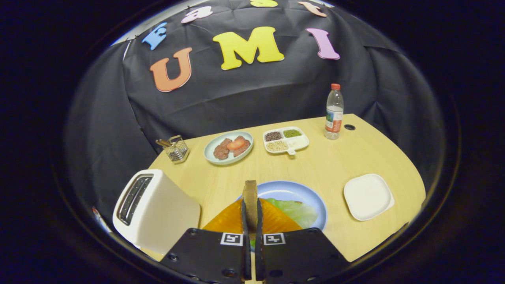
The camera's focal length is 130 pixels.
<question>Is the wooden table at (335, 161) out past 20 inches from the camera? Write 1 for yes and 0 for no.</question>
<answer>0</answer>
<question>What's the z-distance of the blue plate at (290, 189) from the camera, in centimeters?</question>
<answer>The depth is 27.4 centimeters.</answer>
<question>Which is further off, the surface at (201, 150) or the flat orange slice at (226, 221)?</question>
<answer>The surface at (201, 150), it's more distant.</answer>
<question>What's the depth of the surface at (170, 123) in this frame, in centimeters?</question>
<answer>The camera is 69.3 centimeters from the surface at (170, 123).</answer>
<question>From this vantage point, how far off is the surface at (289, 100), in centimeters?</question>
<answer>Looks like 66.8 centimeters.</answer>
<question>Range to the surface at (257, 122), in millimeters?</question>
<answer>I'd estimate 744 millimeters.</answer>
